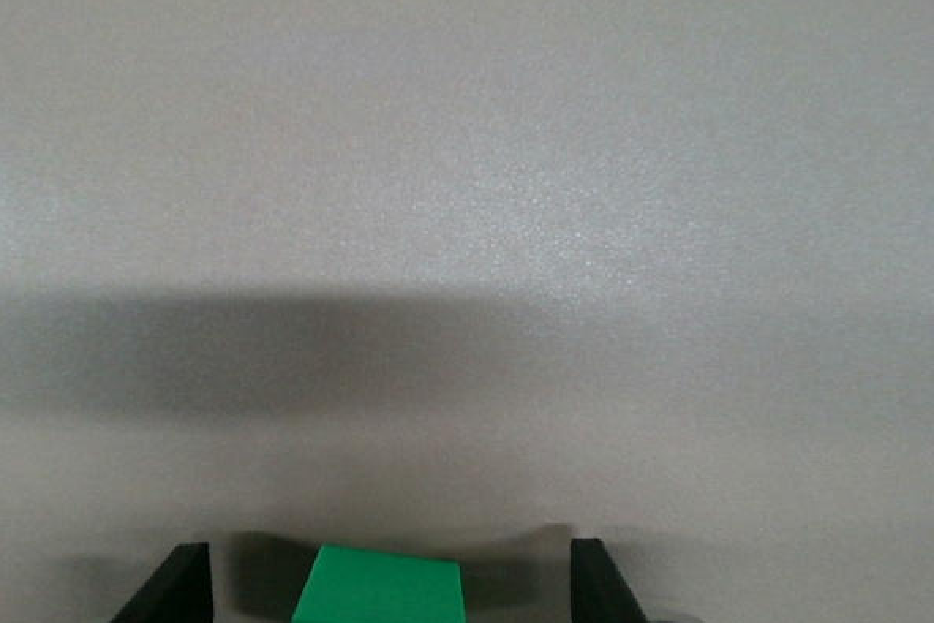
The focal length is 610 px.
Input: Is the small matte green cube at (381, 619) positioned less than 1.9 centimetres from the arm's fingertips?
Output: No
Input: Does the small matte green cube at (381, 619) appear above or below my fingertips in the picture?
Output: Below
